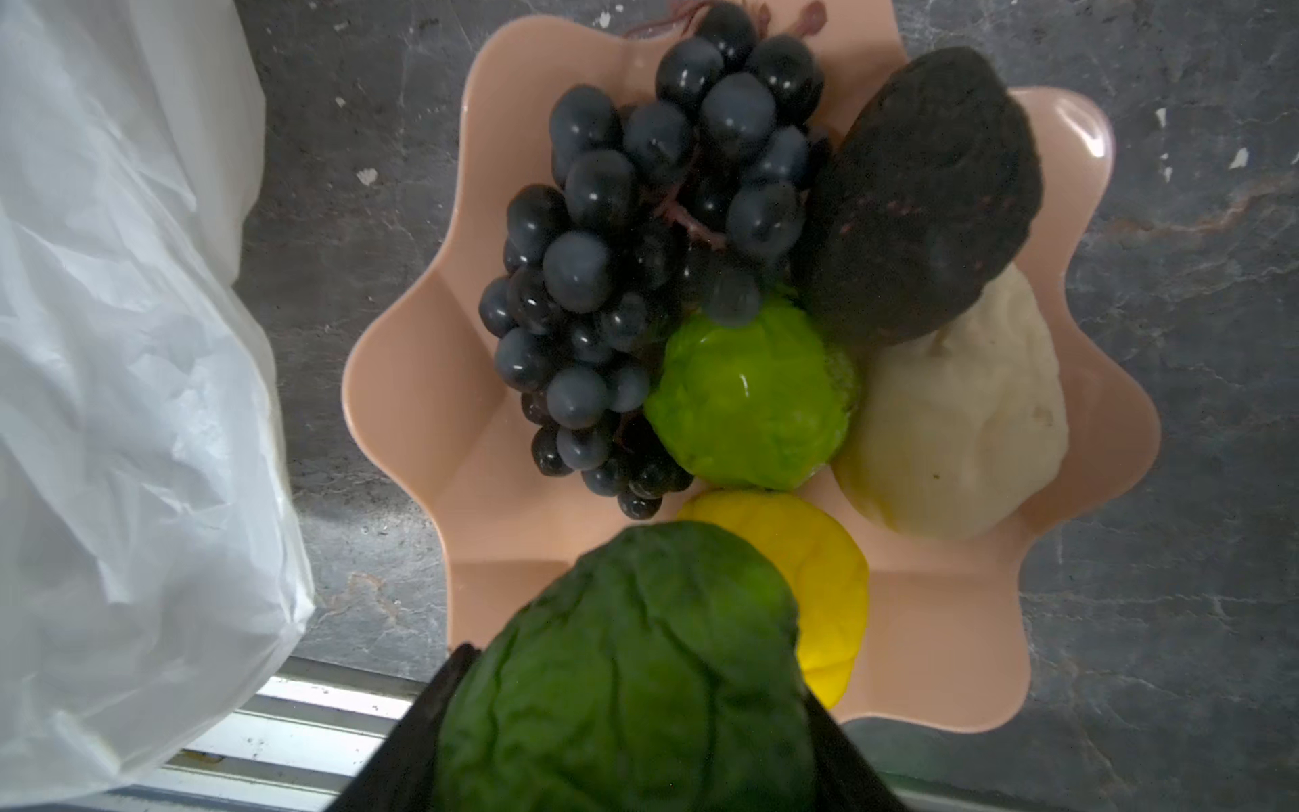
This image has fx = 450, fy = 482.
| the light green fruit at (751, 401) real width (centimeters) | 5.6 |
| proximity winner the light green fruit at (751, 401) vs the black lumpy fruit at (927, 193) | black lumpy fruit |
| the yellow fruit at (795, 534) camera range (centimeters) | 14.1 |
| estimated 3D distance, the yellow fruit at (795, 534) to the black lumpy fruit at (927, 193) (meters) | 0.092 |
